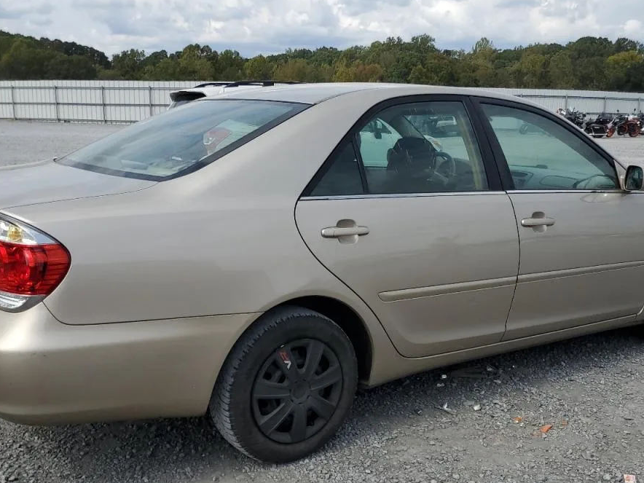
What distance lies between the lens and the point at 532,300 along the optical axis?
13.4ft

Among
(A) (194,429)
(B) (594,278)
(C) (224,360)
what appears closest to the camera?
(C) (224,360)

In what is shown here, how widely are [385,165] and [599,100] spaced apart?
39950 mm

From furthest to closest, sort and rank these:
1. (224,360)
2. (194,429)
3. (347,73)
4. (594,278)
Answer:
(347,73) > (594,278) > (194,429) > (224,360)

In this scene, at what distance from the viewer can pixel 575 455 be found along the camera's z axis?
11.6ft

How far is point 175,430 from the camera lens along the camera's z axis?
3.67m

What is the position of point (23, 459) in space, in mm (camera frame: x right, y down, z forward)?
(-1287, 939, 3352)

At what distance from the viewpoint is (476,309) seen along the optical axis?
3.85 meters

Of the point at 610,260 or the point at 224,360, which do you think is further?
the point at 610,260

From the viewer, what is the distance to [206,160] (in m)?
3.29

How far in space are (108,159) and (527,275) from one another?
213 centimetres

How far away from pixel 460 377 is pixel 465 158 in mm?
1291

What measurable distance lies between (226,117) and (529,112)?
170cm

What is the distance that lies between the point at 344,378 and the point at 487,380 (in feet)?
4.22

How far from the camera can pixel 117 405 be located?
9.59 ft

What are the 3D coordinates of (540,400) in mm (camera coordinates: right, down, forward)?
(1158, 843, 4152)

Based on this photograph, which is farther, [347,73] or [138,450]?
[347,73]

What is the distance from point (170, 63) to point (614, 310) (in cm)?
7927

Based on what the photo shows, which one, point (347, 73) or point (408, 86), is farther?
point (347, 73)

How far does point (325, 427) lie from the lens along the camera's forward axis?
136 inches

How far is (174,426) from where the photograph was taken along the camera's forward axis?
3.71 m

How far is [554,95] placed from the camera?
39.8m

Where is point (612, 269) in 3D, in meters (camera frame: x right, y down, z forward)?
(1.63, 0.16, 4.42)
